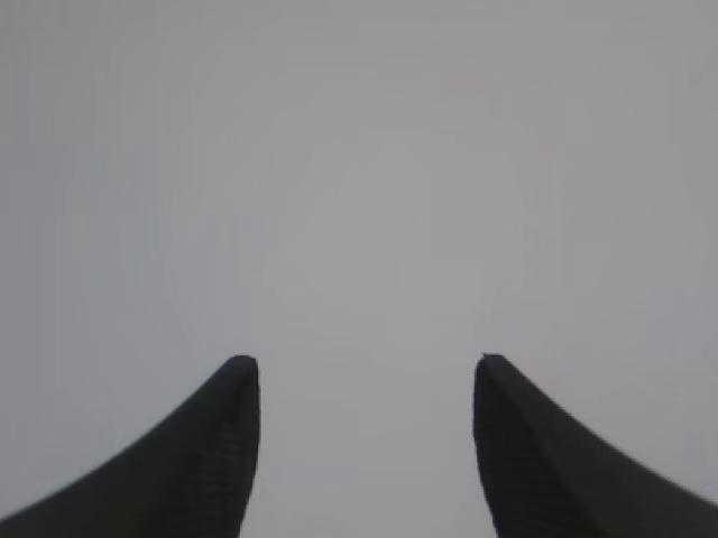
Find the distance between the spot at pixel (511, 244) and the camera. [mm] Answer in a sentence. The range from the camera to the spot at pixel (511, 244) is 359 mm.
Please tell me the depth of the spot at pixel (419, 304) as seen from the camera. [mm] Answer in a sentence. In camera coordinates, the spot at pixel (419, 304) has a depth of 355 mm.
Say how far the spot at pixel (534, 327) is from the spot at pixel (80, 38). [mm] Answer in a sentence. The estimated distance from the spot at pixel (80, 38) to the spot at pixel (534, 327) is 350 mm.
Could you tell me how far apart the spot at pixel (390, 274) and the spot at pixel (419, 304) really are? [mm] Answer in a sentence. Taking depth into account, the spot at pixel (390, 274) and the spot at pixel (419, 304) are 27 mm apart.
